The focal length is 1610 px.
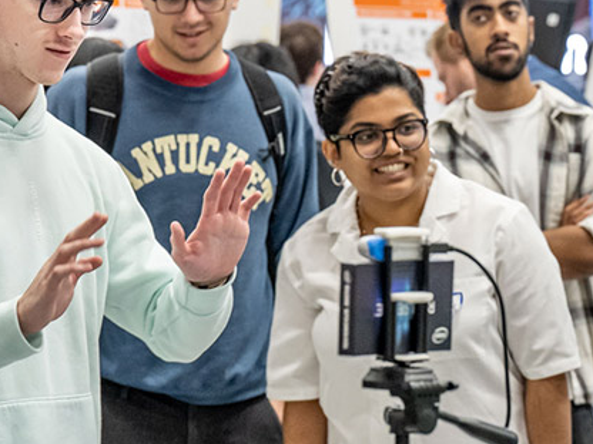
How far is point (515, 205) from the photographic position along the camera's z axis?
102 inches

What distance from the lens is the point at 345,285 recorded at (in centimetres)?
193

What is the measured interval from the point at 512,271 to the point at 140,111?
853 mm

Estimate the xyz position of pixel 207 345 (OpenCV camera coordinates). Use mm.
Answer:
(-117, 164, 2167)

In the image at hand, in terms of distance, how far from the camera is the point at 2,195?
2.01m

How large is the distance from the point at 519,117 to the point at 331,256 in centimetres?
105

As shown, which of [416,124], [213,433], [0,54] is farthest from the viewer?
[213,433]

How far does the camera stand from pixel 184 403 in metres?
2.98

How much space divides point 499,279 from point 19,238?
84 centimetres

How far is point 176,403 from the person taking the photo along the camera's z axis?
298 cm

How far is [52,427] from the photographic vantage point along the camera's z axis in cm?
201

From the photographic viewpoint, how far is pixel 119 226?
7.27ft

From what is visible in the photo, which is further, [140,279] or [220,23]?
[220,23]

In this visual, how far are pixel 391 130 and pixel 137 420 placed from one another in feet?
2.69

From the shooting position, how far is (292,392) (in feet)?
8.46

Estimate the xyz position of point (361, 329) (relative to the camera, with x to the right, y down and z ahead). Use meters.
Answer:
(0.08, 0.13, 1.92)

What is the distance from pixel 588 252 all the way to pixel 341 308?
1534mm

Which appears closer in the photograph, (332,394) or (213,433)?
(332,394)

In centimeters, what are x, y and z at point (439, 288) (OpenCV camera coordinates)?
(18, 8, 197)

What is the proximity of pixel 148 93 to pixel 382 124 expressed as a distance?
0.72 m

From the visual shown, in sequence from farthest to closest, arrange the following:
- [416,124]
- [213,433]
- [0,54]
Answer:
[213,433] > [416,124] > [0,54]

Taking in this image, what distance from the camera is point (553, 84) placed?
4.07 m

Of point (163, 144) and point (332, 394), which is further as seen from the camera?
point (163, 144)
